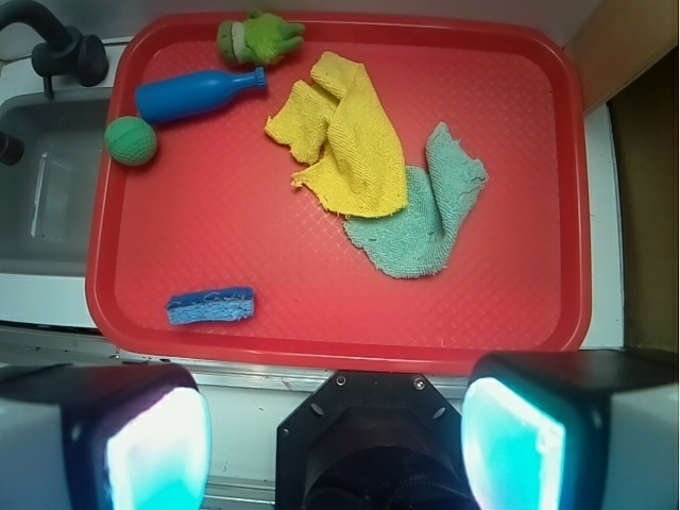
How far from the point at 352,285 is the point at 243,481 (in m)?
0.196

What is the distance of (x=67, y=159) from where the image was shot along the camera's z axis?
344 mm

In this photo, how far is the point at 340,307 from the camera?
0.970 feet

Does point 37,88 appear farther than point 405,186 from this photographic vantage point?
Yes

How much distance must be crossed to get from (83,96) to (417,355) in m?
0.417

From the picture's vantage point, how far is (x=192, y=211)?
1.010ft

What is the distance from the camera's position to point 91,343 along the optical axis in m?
0.318

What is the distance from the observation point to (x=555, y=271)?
0.972ft

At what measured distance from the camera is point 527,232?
0.300m

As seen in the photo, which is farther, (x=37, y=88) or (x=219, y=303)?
(x=37, y=88)

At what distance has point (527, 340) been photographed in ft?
0.950

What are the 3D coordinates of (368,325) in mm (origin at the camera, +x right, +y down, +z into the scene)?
(38, 55, 294)

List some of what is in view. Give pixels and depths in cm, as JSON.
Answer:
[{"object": "yellow cloth", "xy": [351, 133], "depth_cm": 27.9}, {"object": "tray", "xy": [211, 234], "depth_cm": 30.5}, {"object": "pale blue cloth", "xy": [425, 218], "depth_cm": 28.7}]

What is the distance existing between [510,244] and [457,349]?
101mm

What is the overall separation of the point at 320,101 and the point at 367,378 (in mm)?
229

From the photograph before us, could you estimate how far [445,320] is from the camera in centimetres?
29.3

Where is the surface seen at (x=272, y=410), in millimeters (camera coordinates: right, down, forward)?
(-44, 131, 301)
